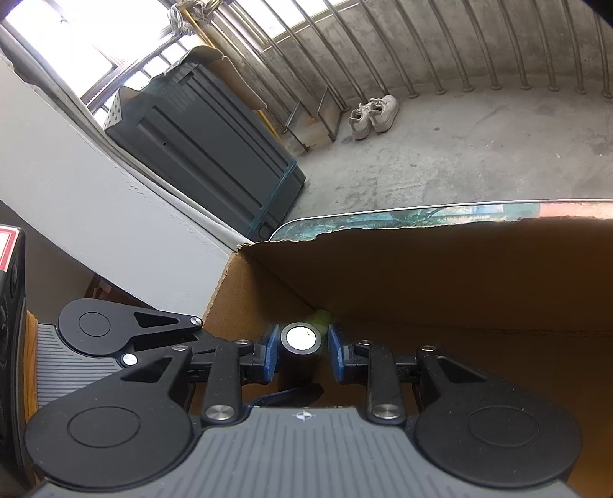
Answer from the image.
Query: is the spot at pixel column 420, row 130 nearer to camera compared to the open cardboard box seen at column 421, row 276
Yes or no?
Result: No
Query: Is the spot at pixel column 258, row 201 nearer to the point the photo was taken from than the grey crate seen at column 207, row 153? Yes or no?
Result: No
